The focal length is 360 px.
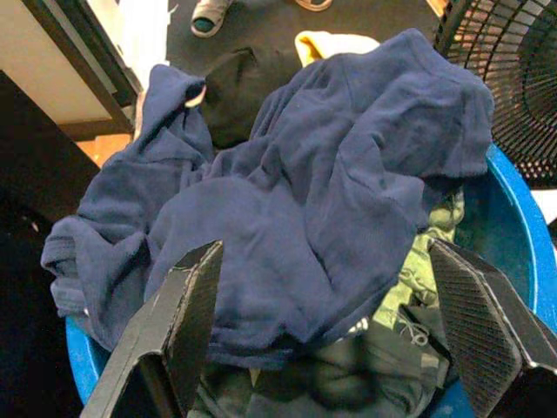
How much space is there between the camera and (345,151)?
0.21 m

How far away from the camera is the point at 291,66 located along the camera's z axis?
0.932ft

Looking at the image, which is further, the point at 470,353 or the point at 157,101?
the point at 157,101

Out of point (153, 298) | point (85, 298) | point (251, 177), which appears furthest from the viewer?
point (251, 177)

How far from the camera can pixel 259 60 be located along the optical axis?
0.29 m

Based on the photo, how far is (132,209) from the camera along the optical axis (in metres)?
0.24

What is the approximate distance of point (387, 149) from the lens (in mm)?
221

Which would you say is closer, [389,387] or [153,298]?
[153,298]

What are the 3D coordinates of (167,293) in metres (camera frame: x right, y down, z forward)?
(-0.025, 0.019, 0.080)

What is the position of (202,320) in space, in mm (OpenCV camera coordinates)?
(-20, 28, 89)

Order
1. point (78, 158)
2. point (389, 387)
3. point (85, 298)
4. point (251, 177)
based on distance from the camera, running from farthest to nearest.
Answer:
point (78, 158) → point (251, 177) → point (389, 387) → point (85, 298)

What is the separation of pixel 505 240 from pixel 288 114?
17.1 cm

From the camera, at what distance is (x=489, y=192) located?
0.25m

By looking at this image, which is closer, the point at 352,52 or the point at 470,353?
the point at 470,353

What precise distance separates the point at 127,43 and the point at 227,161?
1.01 metres

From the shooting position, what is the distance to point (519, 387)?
0.07 m

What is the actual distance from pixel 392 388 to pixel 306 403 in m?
0.06

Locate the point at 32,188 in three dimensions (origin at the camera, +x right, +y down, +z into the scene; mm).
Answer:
(-188, -17, 268)

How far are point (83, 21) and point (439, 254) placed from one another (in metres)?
1.06

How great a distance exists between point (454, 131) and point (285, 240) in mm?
132

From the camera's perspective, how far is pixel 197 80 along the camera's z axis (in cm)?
28.5

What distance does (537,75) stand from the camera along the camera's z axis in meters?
0.36
